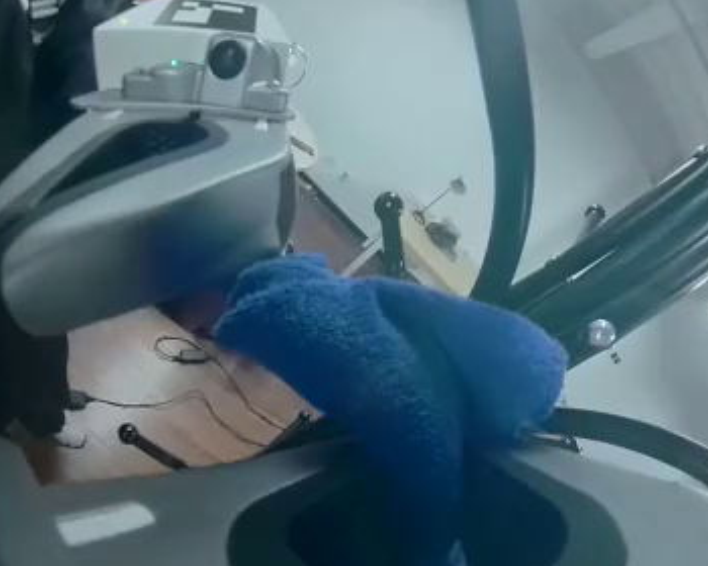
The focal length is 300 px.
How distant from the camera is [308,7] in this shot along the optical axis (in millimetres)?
2189

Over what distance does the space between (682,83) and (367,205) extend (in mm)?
2846

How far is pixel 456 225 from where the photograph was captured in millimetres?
2760

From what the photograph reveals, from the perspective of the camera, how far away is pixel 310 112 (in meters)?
2.667

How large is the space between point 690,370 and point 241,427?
5055 millimetres

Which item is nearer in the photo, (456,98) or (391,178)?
(456,98)

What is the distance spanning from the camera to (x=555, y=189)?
2.250 m

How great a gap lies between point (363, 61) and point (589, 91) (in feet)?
6.276

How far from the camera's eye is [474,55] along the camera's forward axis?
195.9 centimetres

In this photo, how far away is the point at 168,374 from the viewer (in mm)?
1397

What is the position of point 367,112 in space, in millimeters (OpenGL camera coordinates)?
(59, 1497, -2510)

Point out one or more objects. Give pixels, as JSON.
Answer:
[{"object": "cloth", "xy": [389, 372]}, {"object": "pole", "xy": [492, 33]}]

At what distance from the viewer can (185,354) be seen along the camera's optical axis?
148.7 cm

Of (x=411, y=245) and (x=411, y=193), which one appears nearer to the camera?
(x=411, y=245)

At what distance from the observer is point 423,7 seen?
189.9 centimetres

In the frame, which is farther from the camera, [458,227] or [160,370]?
[458,227]

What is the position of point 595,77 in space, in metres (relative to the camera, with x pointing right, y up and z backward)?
(1.805, 1.683, -1.640)

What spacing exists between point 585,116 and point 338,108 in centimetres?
214.2
